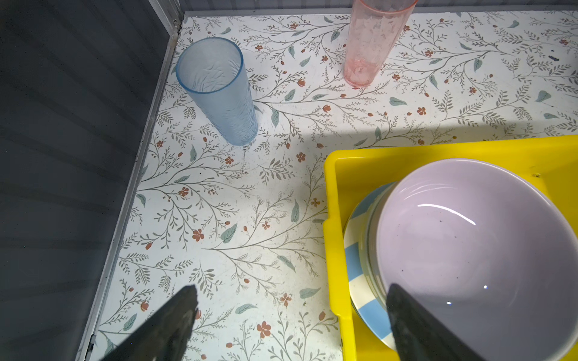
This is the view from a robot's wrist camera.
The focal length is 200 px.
If I stand where the camera is, which way do I move my hand to go from the pink tumbler located at 380,18 to the blue tumbler located at 211,73, left or right? left
In a left-right mirrored copy of the photo, which side of the blue tumbler located at 211,73 is the pink tumbler located at 380,18 on, right or left? left
If you swept your eyes down from the top edge of the picture, which of the blue tumbler located at 211,73 or the pink tumbler located at 380,18 would you come to first? the pink tumbler
